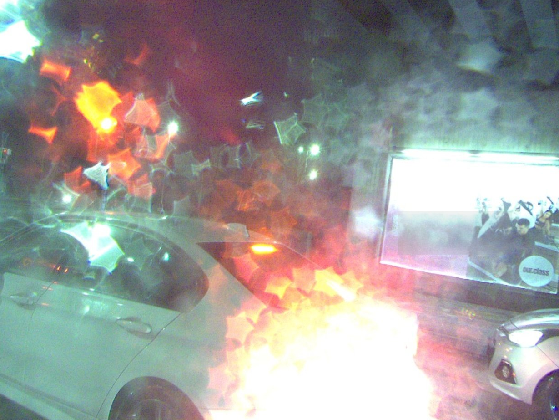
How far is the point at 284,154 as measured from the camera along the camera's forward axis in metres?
37.7

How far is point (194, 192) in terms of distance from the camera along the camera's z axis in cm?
7279

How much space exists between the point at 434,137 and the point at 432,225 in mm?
1982

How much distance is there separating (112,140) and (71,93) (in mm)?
64073

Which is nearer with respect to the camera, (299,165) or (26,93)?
(299,165)

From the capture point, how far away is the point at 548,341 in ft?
13.9

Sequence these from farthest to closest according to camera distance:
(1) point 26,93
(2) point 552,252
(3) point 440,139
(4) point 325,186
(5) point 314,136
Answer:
(1) point 26,93 → (5) point 314,136 → (4) point 325,186 → (3) point 440,139 → (2) point 552,252

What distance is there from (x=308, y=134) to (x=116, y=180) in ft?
83.7

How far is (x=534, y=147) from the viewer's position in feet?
32.4

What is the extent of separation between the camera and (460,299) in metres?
10.2

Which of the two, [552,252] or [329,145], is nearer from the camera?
[552,252]

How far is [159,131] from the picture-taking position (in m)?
73.4

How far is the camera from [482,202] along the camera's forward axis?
10.1 meters

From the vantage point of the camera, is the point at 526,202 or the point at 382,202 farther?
the point at 382,202

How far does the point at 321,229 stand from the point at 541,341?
10189 millimetres

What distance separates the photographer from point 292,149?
118 feet

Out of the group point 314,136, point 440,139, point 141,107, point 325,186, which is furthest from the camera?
point 141,107

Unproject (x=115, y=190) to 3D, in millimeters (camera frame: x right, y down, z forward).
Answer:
(-4580, -523, 12251)

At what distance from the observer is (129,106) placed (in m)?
61.5

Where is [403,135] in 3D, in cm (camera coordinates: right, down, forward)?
(296, -171, 1104)

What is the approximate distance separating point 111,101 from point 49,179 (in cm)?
1550

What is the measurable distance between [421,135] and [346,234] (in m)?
3.96

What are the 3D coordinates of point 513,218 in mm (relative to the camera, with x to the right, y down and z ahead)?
(4955, 175, 9856)
